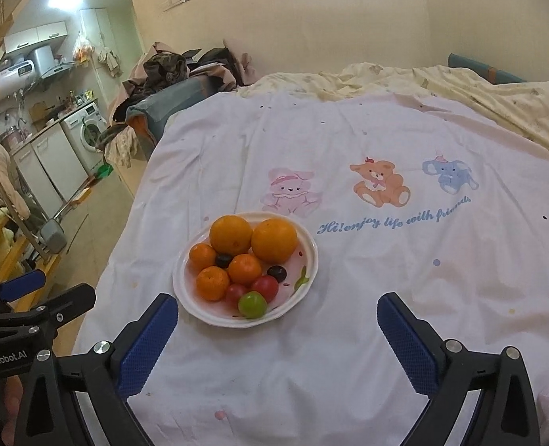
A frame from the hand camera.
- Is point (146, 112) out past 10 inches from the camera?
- Yes.
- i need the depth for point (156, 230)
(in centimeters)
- 39.1 centimeters.
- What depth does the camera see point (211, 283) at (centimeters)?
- 28.9 centimeters.
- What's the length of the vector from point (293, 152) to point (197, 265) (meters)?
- 0.347 meters.
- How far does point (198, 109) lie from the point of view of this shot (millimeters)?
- 686 millimeters.
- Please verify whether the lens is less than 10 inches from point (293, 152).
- No.
